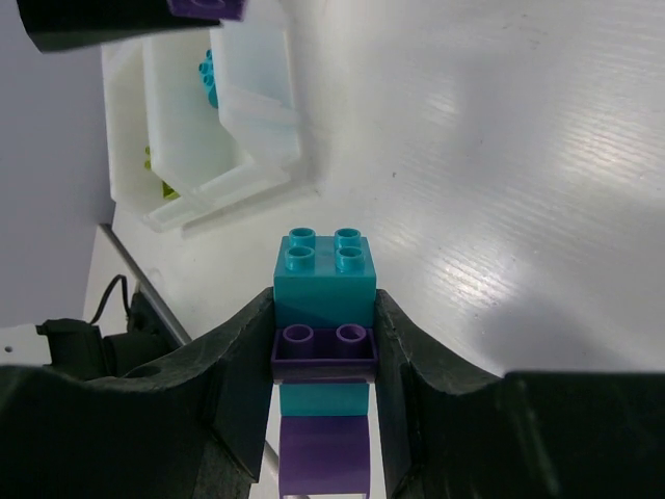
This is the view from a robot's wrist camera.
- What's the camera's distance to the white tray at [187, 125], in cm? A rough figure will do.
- 38 cm
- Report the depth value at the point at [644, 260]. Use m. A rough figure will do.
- 0.19 m
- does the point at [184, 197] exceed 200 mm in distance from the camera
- yes
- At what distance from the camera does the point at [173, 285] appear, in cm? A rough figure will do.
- 52 cm
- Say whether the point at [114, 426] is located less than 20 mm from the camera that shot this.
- no
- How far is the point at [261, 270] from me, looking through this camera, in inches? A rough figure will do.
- 15 in
